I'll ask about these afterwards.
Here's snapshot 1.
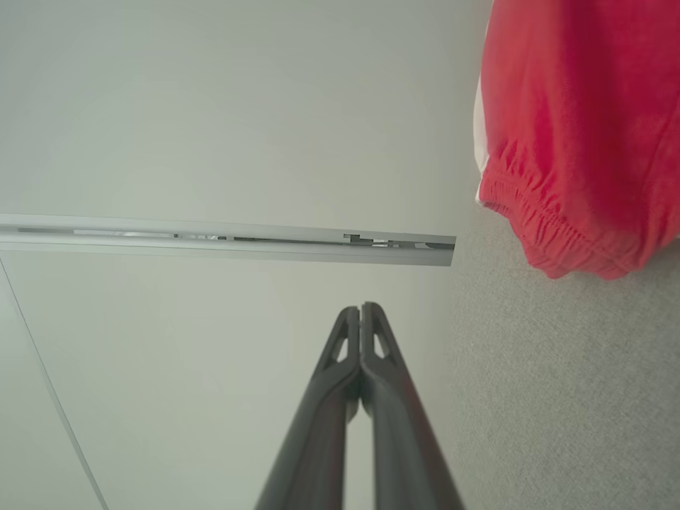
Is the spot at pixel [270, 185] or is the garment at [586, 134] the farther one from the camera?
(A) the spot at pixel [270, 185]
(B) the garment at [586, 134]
(A)
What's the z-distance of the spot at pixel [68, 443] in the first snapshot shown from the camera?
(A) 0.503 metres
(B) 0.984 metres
(B)
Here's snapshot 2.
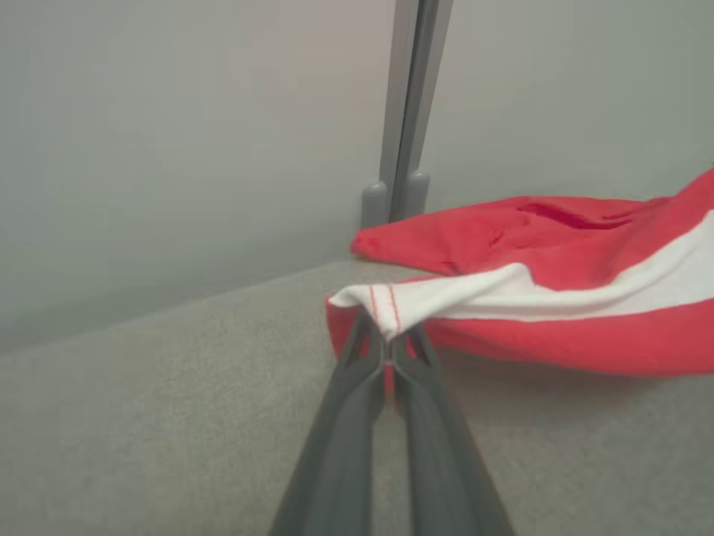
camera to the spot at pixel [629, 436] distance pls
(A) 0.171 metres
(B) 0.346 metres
(A)
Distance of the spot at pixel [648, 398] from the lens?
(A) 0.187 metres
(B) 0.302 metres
(A)
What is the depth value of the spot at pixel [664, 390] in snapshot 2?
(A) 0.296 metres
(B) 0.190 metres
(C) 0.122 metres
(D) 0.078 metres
(B)
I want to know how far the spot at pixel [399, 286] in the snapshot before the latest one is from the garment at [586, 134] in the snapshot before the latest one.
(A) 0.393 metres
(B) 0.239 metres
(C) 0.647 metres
(C)
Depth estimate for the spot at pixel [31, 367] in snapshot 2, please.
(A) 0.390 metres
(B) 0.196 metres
(B)
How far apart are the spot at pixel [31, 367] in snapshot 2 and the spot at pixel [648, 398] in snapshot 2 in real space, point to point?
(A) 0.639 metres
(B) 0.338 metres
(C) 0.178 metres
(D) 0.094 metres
(B)
